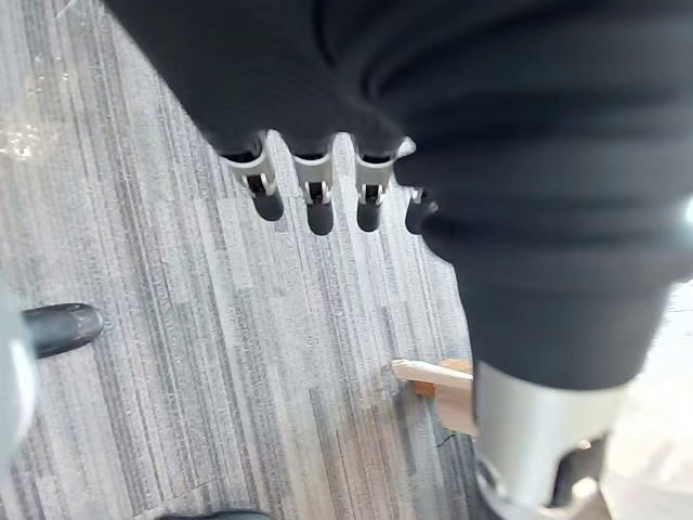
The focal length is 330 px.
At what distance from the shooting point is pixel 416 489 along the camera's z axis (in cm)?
80.7

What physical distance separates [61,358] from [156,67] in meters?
0.600

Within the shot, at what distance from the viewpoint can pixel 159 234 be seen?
0.564 m

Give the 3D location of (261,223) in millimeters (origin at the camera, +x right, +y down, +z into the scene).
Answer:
(-191, -99, 655)

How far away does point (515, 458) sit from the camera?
2.88 inches

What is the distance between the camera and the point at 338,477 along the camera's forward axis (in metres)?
0.702

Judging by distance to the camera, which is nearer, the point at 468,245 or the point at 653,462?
the point at 468,245

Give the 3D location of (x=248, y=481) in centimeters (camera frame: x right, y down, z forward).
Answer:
(-20.0, 38.8, 60.8)

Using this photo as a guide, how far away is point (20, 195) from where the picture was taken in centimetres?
47.7

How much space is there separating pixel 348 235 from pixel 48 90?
1.861ft

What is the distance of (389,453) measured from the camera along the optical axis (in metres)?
0.771

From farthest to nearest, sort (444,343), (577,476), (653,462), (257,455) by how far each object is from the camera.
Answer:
1. (444,343)
2. (257,455)
3. (653,462)
4. (577,476)

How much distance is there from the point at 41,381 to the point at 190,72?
0.617 m

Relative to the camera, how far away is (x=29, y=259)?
479mm

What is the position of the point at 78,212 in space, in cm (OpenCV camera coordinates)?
(-43.8, -9.5, 51.1)

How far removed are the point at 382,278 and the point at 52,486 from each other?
2.232 ft

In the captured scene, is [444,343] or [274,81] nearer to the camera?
[274,81]

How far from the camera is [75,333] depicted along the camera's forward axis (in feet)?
1.502

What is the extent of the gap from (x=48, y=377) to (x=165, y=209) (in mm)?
306

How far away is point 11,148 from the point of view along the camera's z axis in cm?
47.3

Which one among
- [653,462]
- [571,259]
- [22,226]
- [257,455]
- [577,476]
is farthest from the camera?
[257,455]

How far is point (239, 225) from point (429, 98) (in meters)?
0.629

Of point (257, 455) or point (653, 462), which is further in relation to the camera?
point (257, 455)
